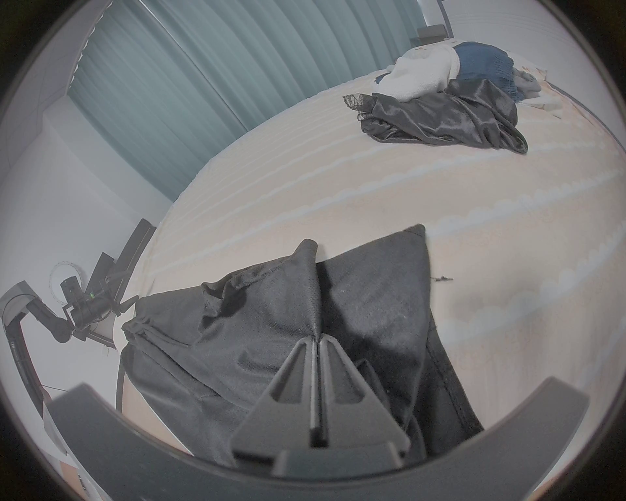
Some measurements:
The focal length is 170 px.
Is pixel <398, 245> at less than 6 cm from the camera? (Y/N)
N

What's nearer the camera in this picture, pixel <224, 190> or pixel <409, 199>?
Pixel <409, 199>

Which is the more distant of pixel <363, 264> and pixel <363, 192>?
Pixel <363, 192>

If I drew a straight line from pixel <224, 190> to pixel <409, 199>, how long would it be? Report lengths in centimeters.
About 44.8 cm

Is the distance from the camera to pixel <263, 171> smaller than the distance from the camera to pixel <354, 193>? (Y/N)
N

